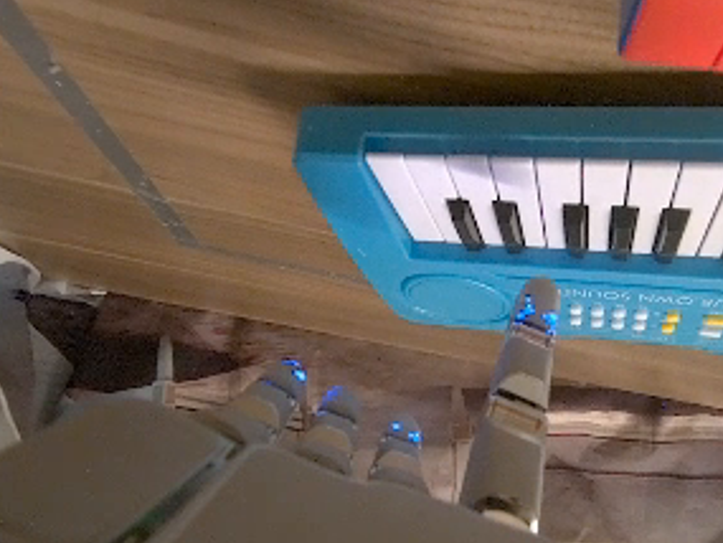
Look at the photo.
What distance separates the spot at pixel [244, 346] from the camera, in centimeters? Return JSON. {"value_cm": 70.4}
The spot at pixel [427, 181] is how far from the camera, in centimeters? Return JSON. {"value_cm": 22.0}
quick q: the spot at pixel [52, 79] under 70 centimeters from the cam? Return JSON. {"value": true}
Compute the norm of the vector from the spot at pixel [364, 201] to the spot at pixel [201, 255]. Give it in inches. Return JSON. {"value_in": 11.5}
